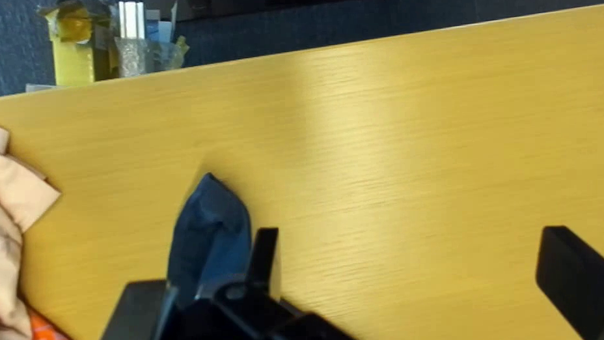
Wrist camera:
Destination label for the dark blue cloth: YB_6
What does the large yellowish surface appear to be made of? Wood or wood-look laminate
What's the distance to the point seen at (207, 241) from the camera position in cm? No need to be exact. 46
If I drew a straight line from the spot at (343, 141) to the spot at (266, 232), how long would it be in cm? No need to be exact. 32
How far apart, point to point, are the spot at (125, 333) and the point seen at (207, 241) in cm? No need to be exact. 36
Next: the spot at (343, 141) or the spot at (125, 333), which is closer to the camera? spot at (125, 333)
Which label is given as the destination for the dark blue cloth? The destination label for the dark blue cloth is YB_6.
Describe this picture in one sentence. A black gripper holds or hovers over a piece of dark blue fabric on a yellowish wooden surface, with beige and orange cloth at the left edge and some taped containers beyond the far edge.
